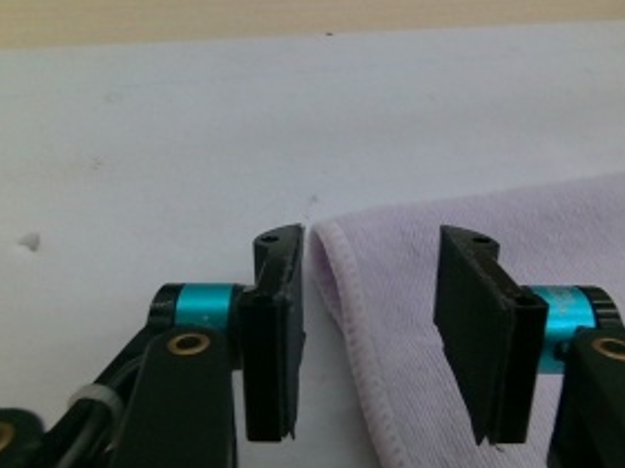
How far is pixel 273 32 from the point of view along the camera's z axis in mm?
216

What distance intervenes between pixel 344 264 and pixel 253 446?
5.3cm

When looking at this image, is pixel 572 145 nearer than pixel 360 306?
No

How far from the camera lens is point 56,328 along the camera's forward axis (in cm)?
12.4

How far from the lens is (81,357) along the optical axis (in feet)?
0.40

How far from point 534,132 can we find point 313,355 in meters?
0.13

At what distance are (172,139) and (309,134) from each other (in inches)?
1.89

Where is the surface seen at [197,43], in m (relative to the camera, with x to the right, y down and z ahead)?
(-0.047, -0.079, 0.202)

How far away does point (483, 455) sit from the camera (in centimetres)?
11.8

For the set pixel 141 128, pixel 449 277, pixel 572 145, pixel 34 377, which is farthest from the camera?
pixel 572 145

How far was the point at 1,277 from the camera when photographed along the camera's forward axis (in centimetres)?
13.1

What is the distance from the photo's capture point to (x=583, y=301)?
0.08 m

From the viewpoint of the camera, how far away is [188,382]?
0.06 metres

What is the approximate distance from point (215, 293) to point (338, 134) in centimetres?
11.2

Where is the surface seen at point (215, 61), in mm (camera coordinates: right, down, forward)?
(-39, -69, 197)

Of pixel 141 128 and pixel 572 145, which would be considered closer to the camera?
pixel 141 128

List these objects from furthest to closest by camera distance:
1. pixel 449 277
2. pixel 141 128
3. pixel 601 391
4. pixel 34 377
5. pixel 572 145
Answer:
pixel 572 145, pixel 141 128, pixel 34 377, pixel 449 277, pixel 601 391

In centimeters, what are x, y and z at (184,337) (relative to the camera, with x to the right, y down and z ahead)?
(-1.9, 1.5, 7.0)

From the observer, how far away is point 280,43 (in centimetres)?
21.0

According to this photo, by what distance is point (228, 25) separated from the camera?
0.714ft

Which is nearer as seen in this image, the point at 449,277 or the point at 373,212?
the point at 449,277

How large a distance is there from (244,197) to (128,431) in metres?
0.11

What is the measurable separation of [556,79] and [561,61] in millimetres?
17
